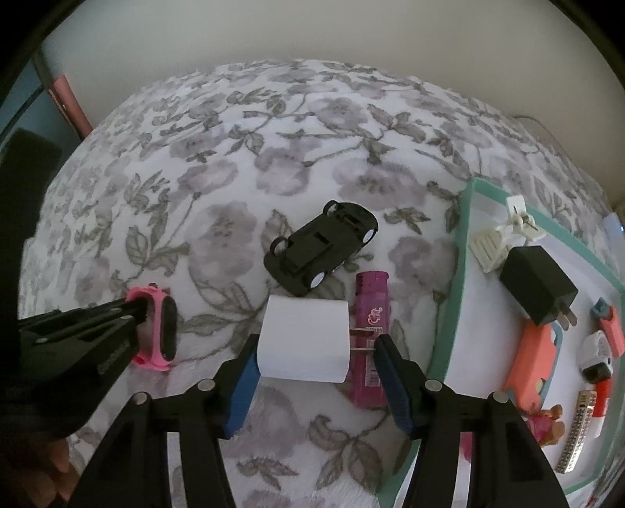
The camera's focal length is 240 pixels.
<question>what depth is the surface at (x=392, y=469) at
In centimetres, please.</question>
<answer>10.7 centimetres from the camera.</answer>
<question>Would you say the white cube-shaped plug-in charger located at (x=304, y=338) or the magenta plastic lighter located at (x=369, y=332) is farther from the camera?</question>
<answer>Farther: the magenta plastic lighter</answer>
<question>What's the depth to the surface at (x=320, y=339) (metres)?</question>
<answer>Close to 0.108 metres.</answer>
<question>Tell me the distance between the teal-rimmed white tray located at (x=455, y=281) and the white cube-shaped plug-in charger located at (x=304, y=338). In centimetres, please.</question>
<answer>Just about 10.2 centimetres.</answer>
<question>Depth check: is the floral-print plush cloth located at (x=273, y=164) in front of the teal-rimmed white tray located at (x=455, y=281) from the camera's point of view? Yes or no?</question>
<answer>No</answer>
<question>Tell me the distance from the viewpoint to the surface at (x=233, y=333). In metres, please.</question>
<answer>About 0.145 metres from the camera.</answer>
